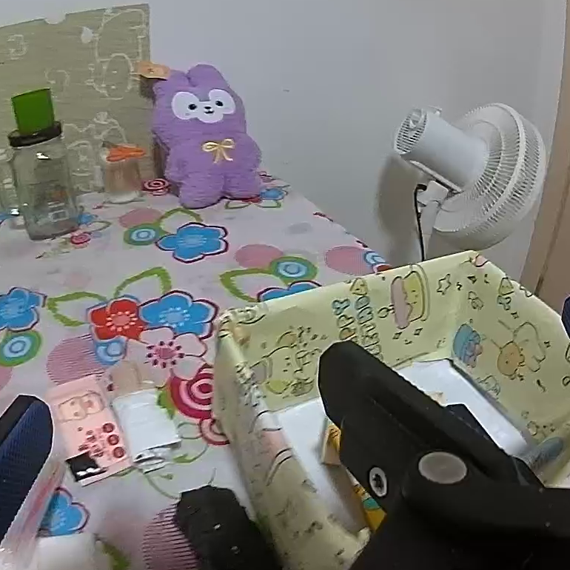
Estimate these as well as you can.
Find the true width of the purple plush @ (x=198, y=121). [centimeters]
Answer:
11.6cm.
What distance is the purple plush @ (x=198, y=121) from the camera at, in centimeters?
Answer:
59.5cm.
